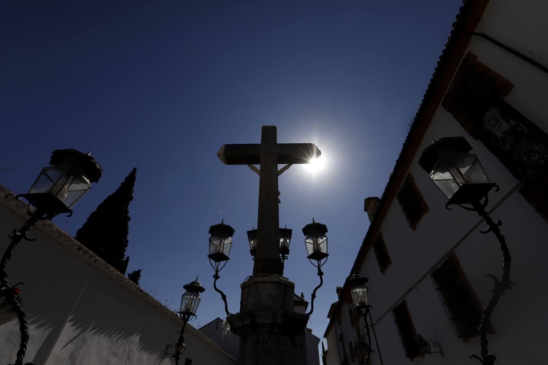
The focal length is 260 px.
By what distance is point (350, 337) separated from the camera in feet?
50.6

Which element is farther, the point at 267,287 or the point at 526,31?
the point at 526,31

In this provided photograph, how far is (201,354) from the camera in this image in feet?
45.9

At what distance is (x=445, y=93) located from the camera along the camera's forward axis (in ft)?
20.7

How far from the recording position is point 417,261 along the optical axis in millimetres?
7840

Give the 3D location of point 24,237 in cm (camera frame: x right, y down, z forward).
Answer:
(-196, 43, 208)

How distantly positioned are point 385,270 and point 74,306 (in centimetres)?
984

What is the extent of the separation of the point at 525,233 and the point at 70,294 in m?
9.18

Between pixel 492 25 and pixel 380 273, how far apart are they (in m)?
8.91

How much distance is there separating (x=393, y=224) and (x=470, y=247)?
401 centimetres

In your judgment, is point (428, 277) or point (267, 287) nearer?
point (267, 287)

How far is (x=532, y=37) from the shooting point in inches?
165

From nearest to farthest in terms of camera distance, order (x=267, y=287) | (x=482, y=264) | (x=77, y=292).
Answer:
(x=267, y=287) < (x=482, y=264) < (x=77, y=292)

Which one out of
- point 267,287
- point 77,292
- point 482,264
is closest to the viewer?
point 267,287

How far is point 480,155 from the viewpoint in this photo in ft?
16.8

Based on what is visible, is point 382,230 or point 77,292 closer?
point 77,292

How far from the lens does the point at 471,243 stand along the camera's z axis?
5.51m

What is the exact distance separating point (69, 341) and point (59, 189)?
5.93 m

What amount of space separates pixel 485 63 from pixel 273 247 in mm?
5600

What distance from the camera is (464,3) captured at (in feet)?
17.3

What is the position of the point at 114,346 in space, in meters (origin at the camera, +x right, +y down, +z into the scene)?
(-4.55, 4.70, 7.57)

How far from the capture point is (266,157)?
3838 mm

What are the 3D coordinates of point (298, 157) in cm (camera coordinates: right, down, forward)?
(37, -38, 403)
